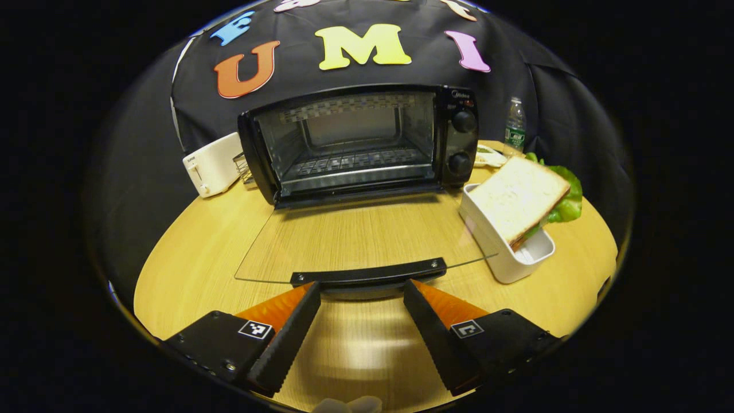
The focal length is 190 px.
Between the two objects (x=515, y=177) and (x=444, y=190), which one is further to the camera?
(x=444, y=190)

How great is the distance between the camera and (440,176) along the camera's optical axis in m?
0.26

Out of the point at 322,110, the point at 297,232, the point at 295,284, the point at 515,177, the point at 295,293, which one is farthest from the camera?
the point at 297,232

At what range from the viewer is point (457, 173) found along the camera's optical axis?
24.7cm

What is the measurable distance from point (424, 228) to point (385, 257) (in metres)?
0.08

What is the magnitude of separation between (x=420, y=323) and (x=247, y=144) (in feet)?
1.03

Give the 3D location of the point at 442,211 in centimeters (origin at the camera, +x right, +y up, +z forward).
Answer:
(12.2, -0.2, 26.9)

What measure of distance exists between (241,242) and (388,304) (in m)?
0.26

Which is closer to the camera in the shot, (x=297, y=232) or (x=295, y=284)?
(x=295, y=284)

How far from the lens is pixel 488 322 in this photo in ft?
0.20

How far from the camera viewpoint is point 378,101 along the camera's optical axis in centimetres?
21.1

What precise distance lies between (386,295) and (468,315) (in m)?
0.09

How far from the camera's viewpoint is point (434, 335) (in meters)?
0.08

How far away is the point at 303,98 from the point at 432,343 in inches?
11.71

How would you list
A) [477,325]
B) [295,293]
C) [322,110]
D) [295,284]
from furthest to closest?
[322,110] > [295,284] > [295,293] > [477,325]

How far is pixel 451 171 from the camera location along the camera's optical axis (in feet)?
0.82

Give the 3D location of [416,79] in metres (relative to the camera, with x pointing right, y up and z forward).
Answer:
(0.193, 0.553, 0.494)

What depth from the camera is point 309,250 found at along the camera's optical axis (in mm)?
236

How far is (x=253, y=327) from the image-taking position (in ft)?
0.21

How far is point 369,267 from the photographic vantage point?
205mm

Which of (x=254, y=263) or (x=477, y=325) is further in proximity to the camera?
(x=254, y=263)

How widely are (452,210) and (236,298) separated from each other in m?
0.35

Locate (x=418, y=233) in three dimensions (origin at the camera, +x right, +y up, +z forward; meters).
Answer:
(0.073, -0.035, 0.240)
